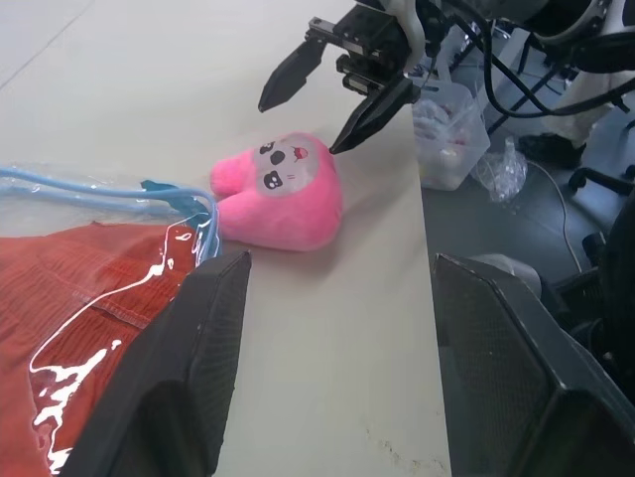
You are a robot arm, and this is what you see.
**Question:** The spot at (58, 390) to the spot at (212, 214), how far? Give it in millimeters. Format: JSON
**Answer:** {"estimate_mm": 127}

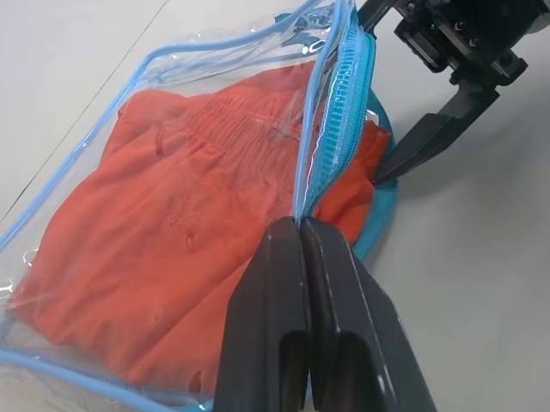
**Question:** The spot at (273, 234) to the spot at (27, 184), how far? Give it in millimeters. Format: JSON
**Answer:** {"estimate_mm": 264}

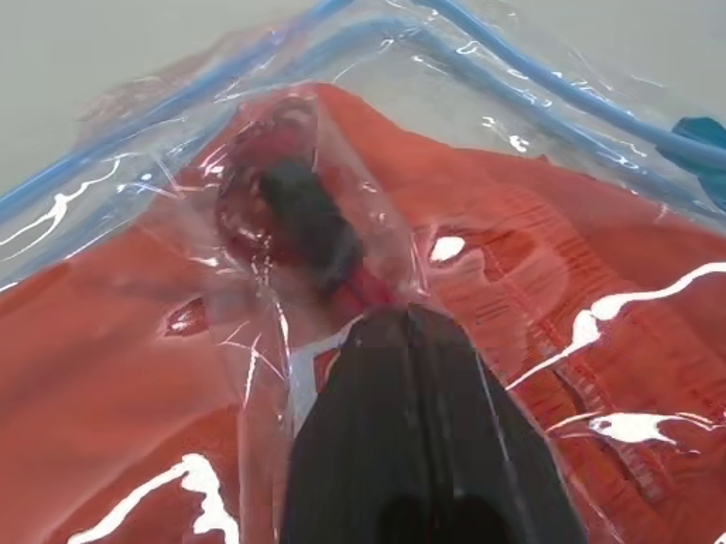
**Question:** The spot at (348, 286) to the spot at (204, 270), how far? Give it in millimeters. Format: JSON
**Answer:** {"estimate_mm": 32}

